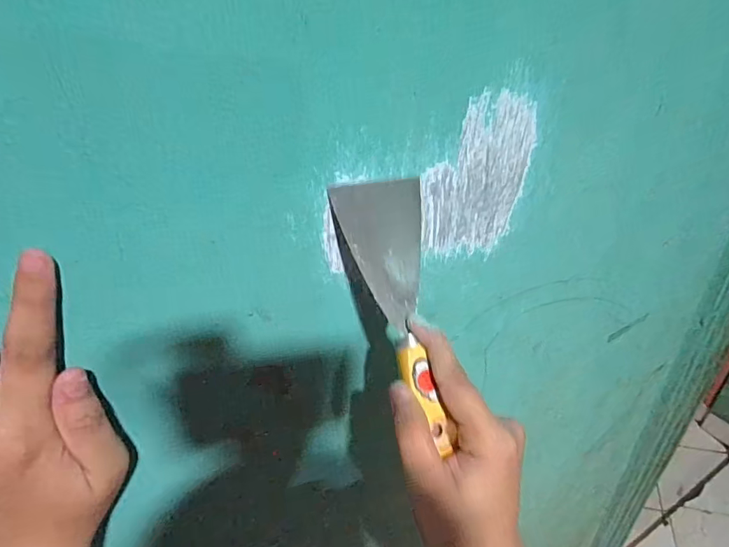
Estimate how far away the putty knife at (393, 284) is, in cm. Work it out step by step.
Edge pixels: (400, 179), (440, 456)
Physical size across the line of sight ≈ 16.1 cm
Apparent size = √((440 − 400)² + (456 − 179)²) = 280 px
Focal length ≈ 470 px
Distance = focal length × physical size / apparent size = 470 × 16.1 / 280 = 27.0 cm
